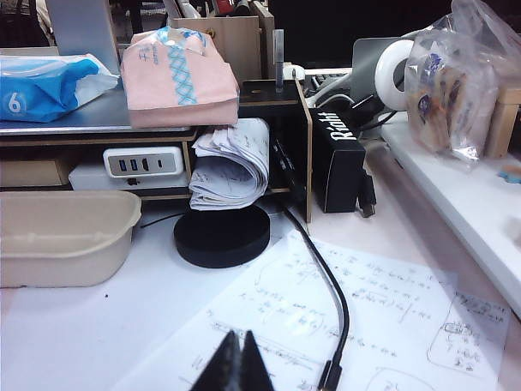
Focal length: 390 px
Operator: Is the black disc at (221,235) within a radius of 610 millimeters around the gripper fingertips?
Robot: Yes
